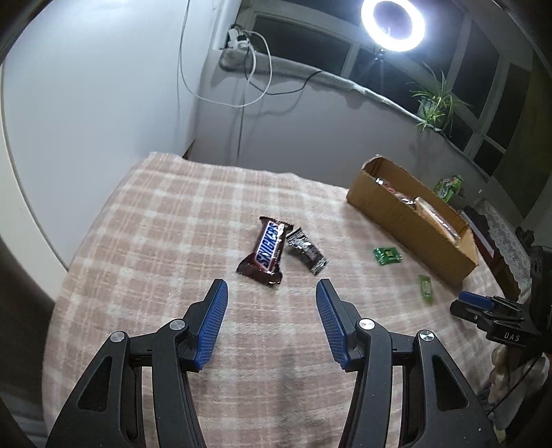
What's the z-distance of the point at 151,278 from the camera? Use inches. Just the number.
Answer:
6.3
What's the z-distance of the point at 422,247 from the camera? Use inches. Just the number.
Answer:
10.4
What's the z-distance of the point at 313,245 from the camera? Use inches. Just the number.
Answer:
9.0
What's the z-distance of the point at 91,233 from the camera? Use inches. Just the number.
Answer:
6.5
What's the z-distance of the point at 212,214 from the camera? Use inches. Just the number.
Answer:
9.2
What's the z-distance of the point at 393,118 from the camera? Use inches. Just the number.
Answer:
23.8
